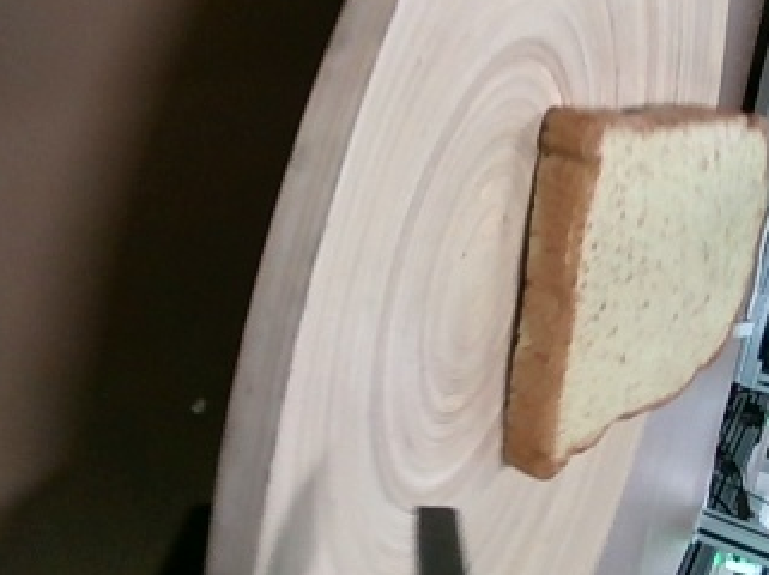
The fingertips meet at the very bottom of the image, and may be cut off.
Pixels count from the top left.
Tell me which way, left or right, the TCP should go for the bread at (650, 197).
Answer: right
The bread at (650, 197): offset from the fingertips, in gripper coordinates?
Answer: 3.7 in right, 2.2 in up and 5.1 in forward
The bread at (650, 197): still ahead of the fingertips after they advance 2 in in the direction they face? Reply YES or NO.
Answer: YES
